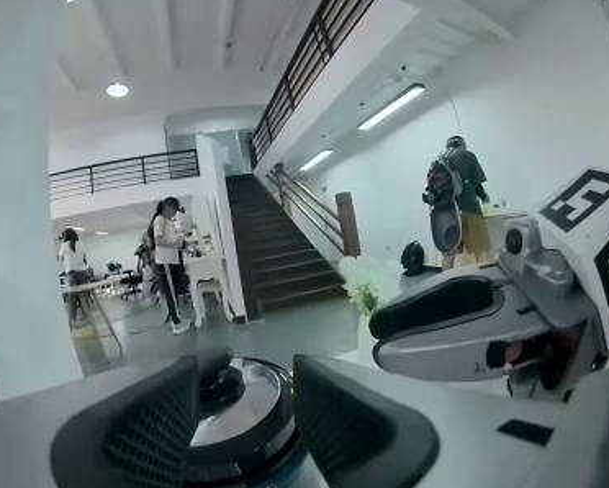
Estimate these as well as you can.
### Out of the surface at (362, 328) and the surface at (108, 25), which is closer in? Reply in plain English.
In the depth comparison of the surface at (362, 328) and the surface at (108, 25), the closer one is the surface at (362, 328).

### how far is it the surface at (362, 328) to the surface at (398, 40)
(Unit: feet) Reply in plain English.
The distance separating the surface at (362, 328) and the surface at (398, 40) is roughly 8.0 ft.

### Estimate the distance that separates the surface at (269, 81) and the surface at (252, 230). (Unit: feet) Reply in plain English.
Measured in 3D, the distance from the surface at (269, 81) to the surface at (252, 230) is 17.7 ft.

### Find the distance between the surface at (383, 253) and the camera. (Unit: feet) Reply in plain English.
From the viewpoint of this photo, the surface at (383, 253) is 14.7 ft away.

